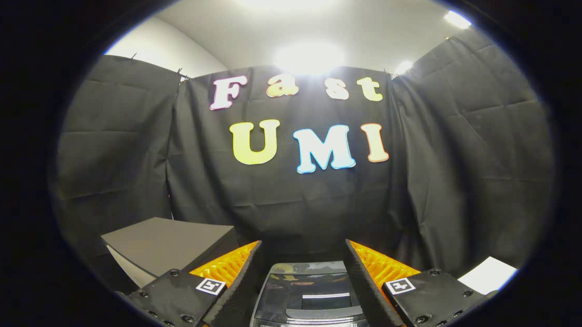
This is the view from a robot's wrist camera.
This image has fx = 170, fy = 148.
(1) Which is nearer in depth, the spot at pixel (198, 137) or the grey box at (171, 242)?
Solution: The grey box at (171, 242)
(2) Which is nearer in depth, the spot at pixel (358, 170) or the spot at pixel (281, 298)?
Solution: The spot at pixel (281, 298)
(3) Which is nearer in depth, the spot at pixel (333, 292) or the spot at pixel (203, 198)?
Solution: The spot at pixel (333, 292)
(4) Need depth of the spot at pixel (329, 203) from the camera. A rough figure will do. Spell it out.
Solution: Ninety-six centimetres
(5) Say the depth of the spot at pixel (420, 112). A rough figure will do. Spell it out.
Solution: Eighty-nine centimetres
(6) What is the distance between the spot at pixel (329, 203) and the spot at pixel (198, 137), measured point to point? A rough figure will do. Spell it out.
Solution: Ninety-nine centimetres
(7) Please give distance of the grey box at (171, 242) from the spot at pixel (420, 112). A rough figure will do. Spell it out.
Solution: One hundred forty-seven centimetres
